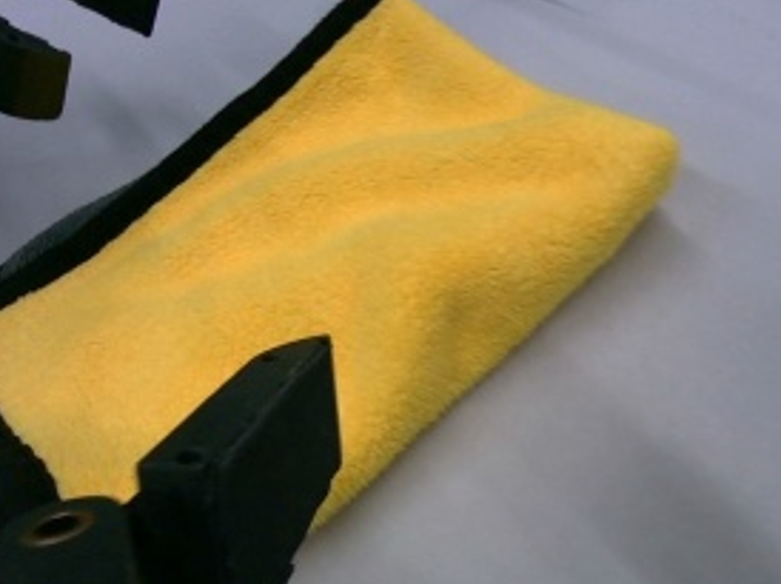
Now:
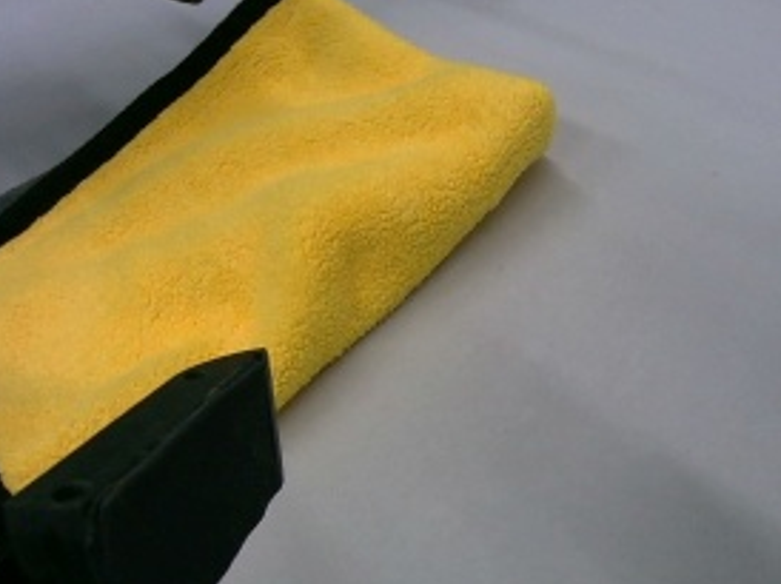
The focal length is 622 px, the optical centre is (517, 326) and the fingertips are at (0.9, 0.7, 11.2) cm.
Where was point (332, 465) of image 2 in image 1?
[414, 525]
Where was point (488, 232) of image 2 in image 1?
[596, 289]
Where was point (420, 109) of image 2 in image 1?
[529, 151]
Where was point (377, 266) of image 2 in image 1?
[481, 326]
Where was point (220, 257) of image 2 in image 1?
[311, 307]
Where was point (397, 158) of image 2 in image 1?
[506, 206]
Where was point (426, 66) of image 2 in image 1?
[529, 98]
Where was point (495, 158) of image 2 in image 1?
[614, 213]
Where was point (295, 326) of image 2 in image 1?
[394, 393]
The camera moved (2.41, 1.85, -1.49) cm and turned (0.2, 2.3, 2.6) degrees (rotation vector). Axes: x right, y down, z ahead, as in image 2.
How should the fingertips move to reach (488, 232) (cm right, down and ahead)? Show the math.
Same point in image 1: (596, 289)
Lens distortion: small
Without the rotation = (596, 289) rotated by (-0.2, -2.3, -2.6) degrees = (569, 288)
Disparity in x = 569 - 488 = 81 px
Pixels from centre = 569 - 517 = 52 px
Depth = (focal length · move right - pixels from centre · move ahead) / disparity = (622 · 2.41 - 52 · (-1.49)) / 81 = (1499.02 - (-77.48)) / 81 = 1576.5 / 81 = 19.5 cm
Right of the camera = (x - centre x) · depth / focal length = (488 - 517) · 19.5 / 622 = -0.9 cm
Down from the camera = (y - centre y) · depth / focal length = (232 - 326) · 19.5 / 622 = -2.9 cm
From the fingertips = (right, down, depth) - fingertips = (-0.9, -2.9, 19.5) - (0.9, 0.7, 11.2) = (-1.8, -3.6, 8.3) cm
Between the fingers? no
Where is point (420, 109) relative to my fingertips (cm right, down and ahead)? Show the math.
Same point in image 1: (529, 151)
Lens distortion: small
Without the rotation = (529, 151) rotated by (-0.2, -2.3, -2.6) degrees = (496, 153)
Disparity in x = 496 - 420 = 76 px
Pixels from centre = 496 - 517 = -21 px
Depth = (focal length · move right - pixels from centre · move ahead) / disparity = (622 · 2.41 - (-21) · (-1.49)) / 76 = (1499.02 - 31.29) / 76 = 1467.73 / 76 = 19.3 cm
Right of the camera = (x - centre x) · depth / focal length = (420 - 517) · 19.3 / 622 = -3.0 cm
Down from the camera = (y - centre y) · depth / focal length = (109 - 326) · 19.3 / 622 = -6.7 cm
From the fingertips = (right, down, depth) - fingertips = (-3.0, -6.7, 19.3) - (0.9, 0.7, 11.2) = (-3.9, -7.4, 8.1) cm
Between the fingers? no
